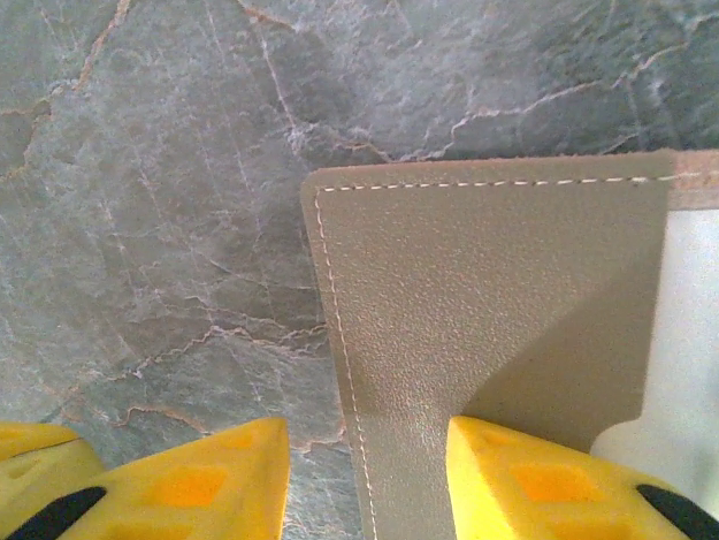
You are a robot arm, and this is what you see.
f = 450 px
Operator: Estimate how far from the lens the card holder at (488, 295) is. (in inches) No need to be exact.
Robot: Approx. 3in.
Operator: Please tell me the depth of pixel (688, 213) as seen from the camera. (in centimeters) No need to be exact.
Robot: Approx. 7cm.
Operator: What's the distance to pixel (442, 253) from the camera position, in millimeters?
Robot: Approx. 85mm.
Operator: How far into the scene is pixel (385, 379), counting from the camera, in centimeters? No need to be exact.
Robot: Approx. 10cm.
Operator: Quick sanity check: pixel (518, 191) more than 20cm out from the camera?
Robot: No.
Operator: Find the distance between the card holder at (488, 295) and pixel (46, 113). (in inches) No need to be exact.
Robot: Approx. 5in.
